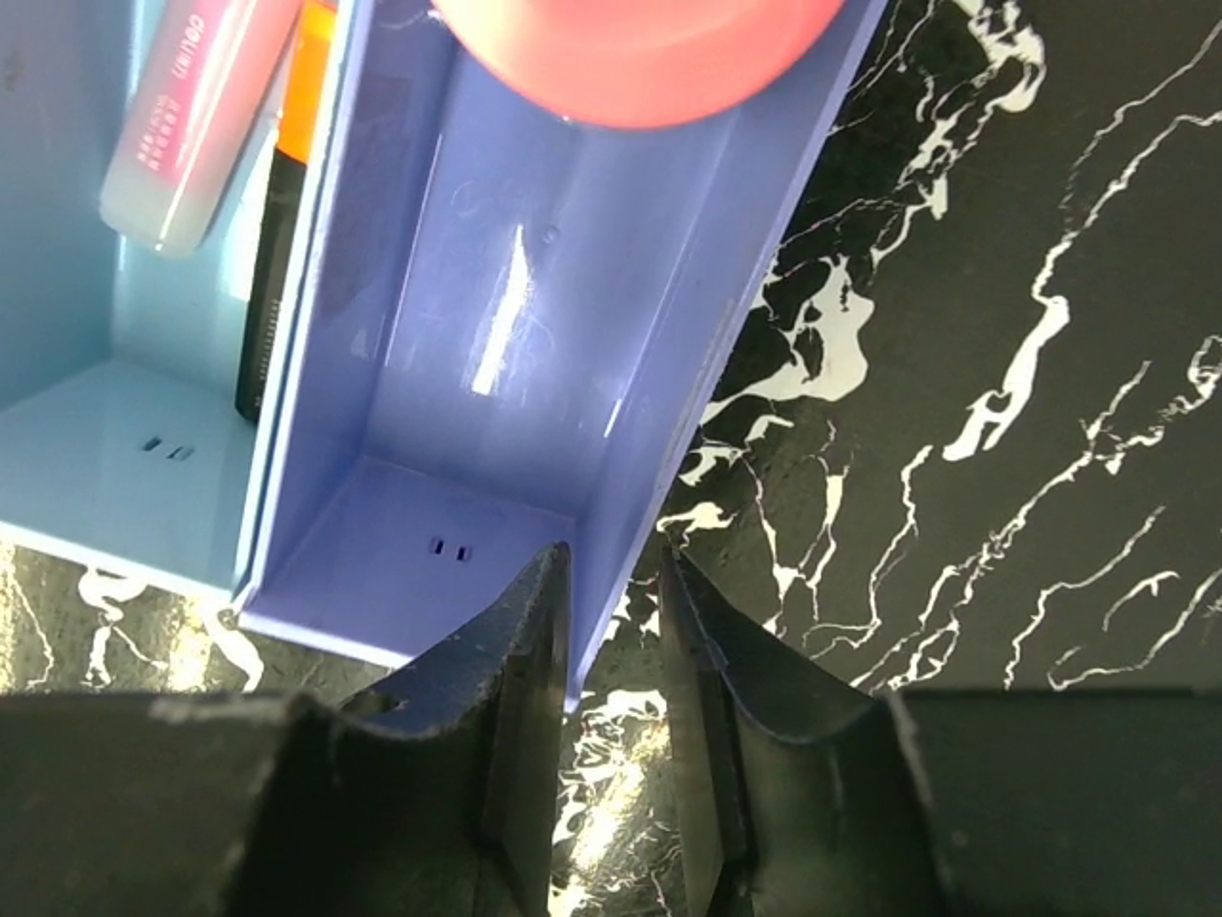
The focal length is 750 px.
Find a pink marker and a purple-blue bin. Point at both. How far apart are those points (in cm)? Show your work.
Pink marker: pixel (210, 67), depth ≈ 16.4 cm
Purple-blue bin: pixel (524, 285), depth ≈ 19.6 cm
Difference across the image ≈ 7.7 cm
Depth difference = 19.6 − 16.4 = 3.2 cm
Total distance = √(difference across the image² + depth difference²) = √(7.7² + 3.2²) = 8.3 cm
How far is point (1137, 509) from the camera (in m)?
0.224
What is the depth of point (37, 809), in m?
0.031
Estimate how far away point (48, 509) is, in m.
0.154
